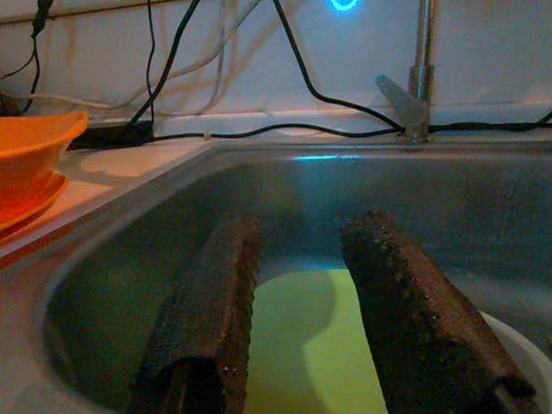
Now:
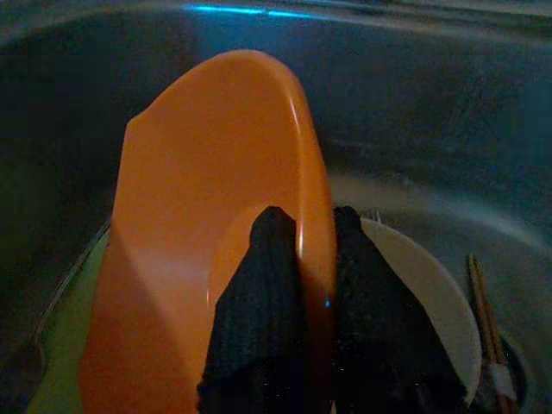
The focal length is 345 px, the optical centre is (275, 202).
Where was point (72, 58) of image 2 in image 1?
[217, 195]
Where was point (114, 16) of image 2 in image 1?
[242, 169]
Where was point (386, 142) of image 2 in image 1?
[446, 241]
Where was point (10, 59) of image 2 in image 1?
[188, 197]
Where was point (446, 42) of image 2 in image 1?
[476, 164]
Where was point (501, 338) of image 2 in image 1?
out of view
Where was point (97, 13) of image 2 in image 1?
[232, 168]
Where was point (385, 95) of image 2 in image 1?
[437, 204]
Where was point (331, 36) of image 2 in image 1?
[390, 168]
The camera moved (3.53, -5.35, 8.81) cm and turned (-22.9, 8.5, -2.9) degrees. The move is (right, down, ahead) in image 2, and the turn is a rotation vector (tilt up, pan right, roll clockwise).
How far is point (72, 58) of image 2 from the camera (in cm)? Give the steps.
In image 1: (217, 195)
Lens distortion: small
Without the rotation = (217, 195) rotated by (22.9, -8.5, 2.9) degrees = (158, 39)
Shift in x = 158 - 72 = 86 px
Pixels from centre = 158 - 275 = -117 px
Depth = (focal length × move right - pixels from centre × move ahead) / shift = (345 × 3.53 - (-117) × 8.81) / 86 = (1217.85 - (-1030.77)) / 86 = 2248.62 / 86 = 26.1 cm
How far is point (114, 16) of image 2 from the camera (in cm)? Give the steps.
In image 1: (242, 169)
Lens distortion: small
Without the rotation = (242, 169) rotated by (22.9, -8.5, 2.9) degrees = (186, 9)
Shift in x = 186 - 114 = 72 px
Pixels from centre = 186 - 275 = -89 px
Depth = (focal length × move right - pixels from centre × move ahead) / shift = (345 × 3.53 - (-89) × 8.81) / 72 = (1217.85 - (-784.09)) / 72 = 2001.94 / 72 = 27.8 cm
